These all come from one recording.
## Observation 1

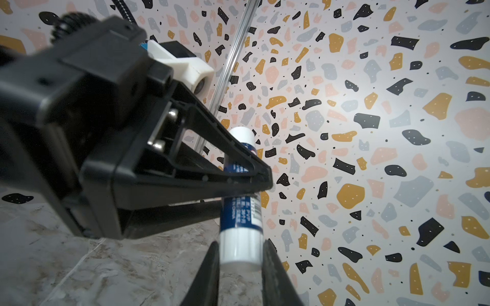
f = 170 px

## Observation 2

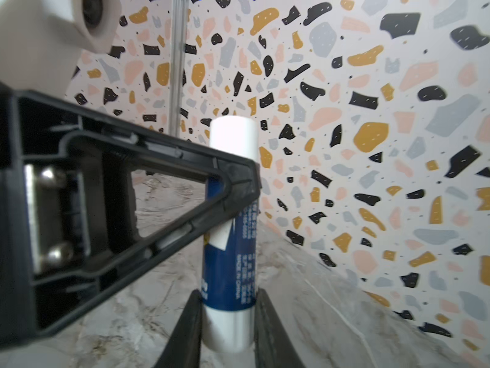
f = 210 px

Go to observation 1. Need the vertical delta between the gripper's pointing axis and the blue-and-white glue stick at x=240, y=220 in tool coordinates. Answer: 0.6 inches up
